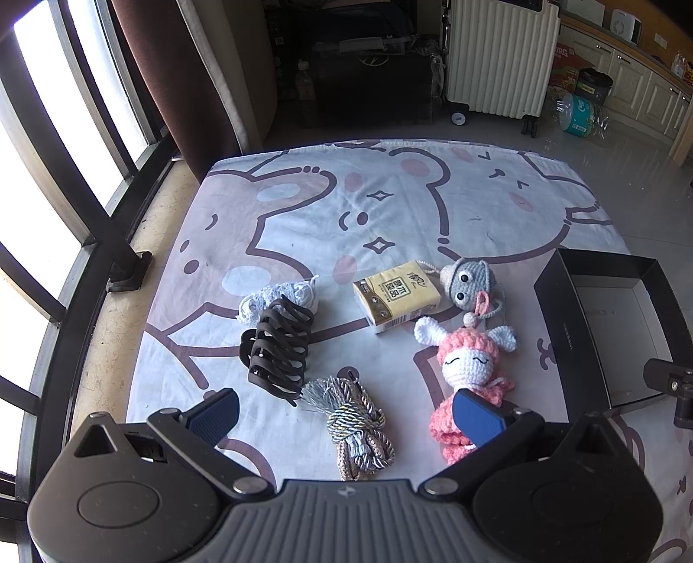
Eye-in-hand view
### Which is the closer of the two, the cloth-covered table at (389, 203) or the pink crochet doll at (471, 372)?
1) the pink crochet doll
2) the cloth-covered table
1)

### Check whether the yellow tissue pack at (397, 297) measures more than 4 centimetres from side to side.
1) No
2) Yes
2)

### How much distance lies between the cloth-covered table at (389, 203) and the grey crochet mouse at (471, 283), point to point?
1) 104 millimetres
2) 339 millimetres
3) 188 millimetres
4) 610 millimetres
3)

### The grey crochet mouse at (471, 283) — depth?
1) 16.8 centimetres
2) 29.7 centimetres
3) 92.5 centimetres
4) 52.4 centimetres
2)

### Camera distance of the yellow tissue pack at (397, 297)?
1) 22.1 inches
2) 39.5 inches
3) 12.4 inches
3)

